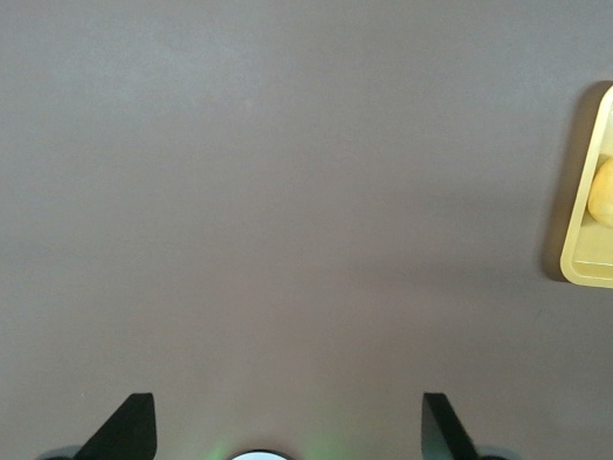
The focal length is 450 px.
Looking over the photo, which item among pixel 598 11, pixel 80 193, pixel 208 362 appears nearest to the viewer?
pixel 598 11

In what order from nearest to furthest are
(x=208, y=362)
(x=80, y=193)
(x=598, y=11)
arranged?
(x=598, y=11) → (x=80, y=193) → (x=208, y=362)

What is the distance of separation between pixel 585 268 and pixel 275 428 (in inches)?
19.68

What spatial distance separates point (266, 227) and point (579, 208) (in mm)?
407

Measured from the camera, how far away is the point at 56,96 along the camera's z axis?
59.6 centimetres

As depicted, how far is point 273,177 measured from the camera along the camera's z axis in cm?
60.1

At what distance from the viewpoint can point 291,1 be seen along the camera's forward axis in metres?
0.557

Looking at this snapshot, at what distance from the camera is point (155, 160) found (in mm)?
605

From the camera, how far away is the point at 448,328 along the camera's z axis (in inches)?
24.73

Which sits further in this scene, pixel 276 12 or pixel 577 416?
pixel 577 416

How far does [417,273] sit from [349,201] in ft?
0.445

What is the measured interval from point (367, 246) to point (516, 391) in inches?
12.24

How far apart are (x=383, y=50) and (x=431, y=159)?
14.6cm

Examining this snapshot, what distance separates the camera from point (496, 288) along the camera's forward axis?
612 millimetres

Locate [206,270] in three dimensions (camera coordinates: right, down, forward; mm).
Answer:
(-139, 58, 633)

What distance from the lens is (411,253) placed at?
2.001 ft

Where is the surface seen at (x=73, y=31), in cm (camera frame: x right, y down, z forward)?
(-28.9, -24.6, 57.8)

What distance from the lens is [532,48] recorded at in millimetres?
549

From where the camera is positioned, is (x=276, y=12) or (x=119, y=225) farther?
(x=119, y=225)

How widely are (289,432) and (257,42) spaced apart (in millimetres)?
552

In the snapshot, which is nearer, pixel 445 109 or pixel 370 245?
pixel 445 109

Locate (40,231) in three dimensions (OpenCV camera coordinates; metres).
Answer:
(-0.370, 0.002, 0.637)

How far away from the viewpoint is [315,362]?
0.652 meters
